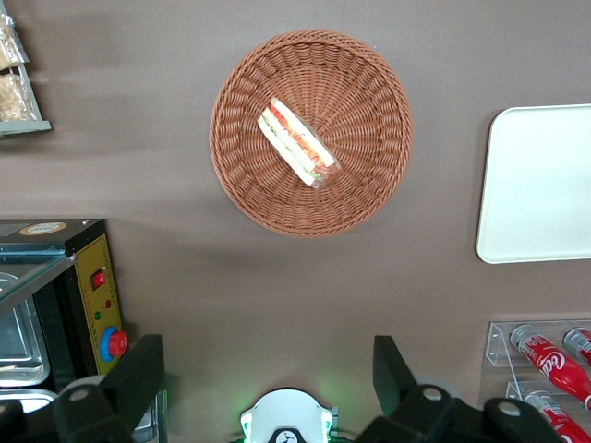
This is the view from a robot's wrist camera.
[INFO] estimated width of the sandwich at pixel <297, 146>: 5.3 cm
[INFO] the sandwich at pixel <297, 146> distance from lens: 47.7 cm
